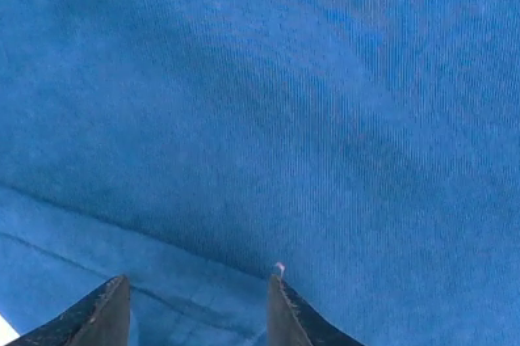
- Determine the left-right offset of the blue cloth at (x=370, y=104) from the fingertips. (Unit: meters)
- Right: 0.048 m
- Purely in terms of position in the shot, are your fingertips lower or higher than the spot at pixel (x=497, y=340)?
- Higher
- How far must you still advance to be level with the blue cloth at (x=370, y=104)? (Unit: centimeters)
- 3.4 cm
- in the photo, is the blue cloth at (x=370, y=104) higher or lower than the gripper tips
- Higher
